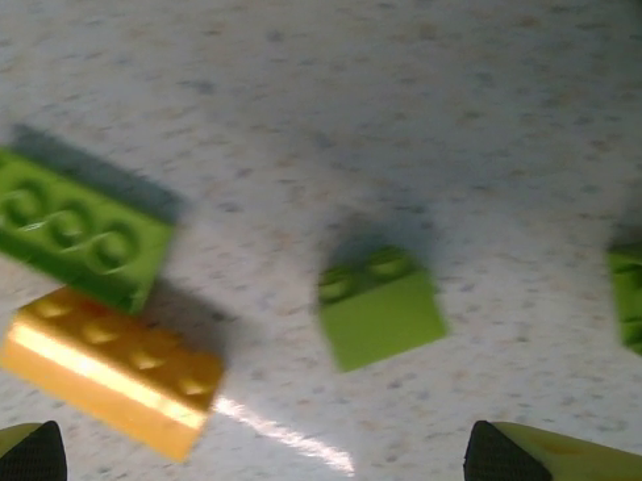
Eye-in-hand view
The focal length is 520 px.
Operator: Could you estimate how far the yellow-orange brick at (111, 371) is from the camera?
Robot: approximately 0.146 metres
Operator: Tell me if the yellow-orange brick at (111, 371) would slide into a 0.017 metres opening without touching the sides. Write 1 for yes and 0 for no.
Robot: 0
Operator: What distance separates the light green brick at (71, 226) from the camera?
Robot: approximately 0.163 metres
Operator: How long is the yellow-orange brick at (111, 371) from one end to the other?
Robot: approximately 0.063 metres
